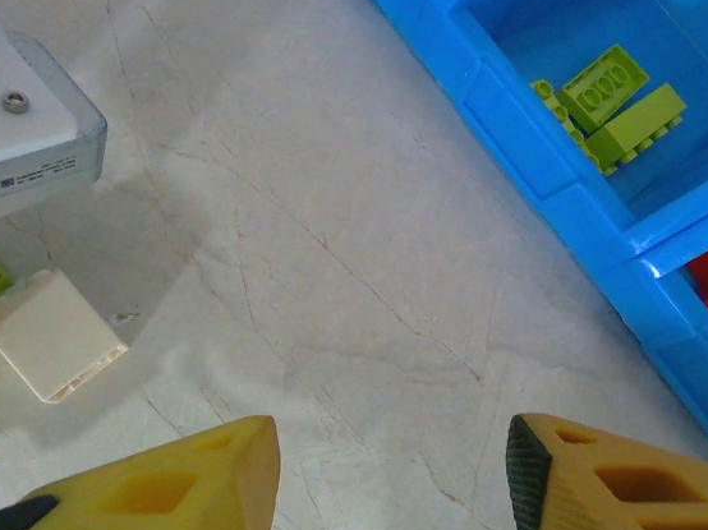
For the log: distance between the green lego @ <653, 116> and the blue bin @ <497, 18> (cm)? 10.3
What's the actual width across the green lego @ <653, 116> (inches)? 1.0
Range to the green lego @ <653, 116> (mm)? 280
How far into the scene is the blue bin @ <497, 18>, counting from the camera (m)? 0.275
